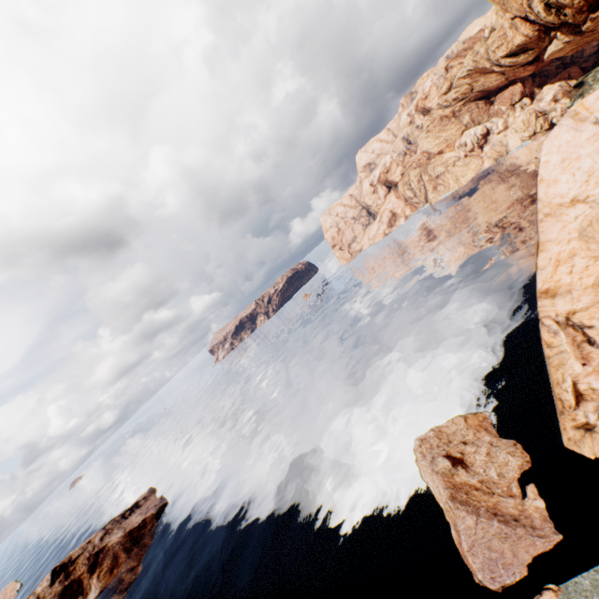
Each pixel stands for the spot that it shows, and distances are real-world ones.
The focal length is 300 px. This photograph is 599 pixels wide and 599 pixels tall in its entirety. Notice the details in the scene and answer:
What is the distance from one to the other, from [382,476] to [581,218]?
3050 cm

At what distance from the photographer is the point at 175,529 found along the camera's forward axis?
58594 millimetres

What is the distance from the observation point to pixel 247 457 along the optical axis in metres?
60.9

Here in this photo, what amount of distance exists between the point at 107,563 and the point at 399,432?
6956 centimetres

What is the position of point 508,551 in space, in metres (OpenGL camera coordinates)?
(14.29, -17.23, -20.45)

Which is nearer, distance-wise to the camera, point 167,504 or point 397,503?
point 397,503

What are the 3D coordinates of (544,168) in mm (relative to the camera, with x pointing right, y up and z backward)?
(19638, 10551, -24031)

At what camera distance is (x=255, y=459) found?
5806 cm

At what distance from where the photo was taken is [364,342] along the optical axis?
64625mm

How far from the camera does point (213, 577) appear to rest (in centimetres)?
4003

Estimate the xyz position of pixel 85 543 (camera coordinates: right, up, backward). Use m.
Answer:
(-46.99, -53.58, -65.81)

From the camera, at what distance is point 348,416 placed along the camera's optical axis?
155ft

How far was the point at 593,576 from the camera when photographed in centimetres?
1720

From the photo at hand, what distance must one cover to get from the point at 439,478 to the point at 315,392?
37.1m

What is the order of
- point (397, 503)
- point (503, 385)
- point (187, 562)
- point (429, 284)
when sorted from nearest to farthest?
point (397, 503) < point (503, 385) < point (187, 562) < point (429, 284)

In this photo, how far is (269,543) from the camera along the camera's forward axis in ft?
124

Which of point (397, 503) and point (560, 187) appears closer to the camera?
point (560, 187)

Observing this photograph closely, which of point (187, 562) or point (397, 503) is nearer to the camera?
point (397, 503)

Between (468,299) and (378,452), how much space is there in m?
29.0

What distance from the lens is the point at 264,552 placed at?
37.0m

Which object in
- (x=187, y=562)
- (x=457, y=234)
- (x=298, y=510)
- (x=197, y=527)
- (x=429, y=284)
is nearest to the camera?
(x=298, y=510)

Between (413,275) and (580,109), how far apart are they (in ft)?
181

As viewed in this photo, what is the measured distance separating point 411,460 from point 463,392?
32.3 feet
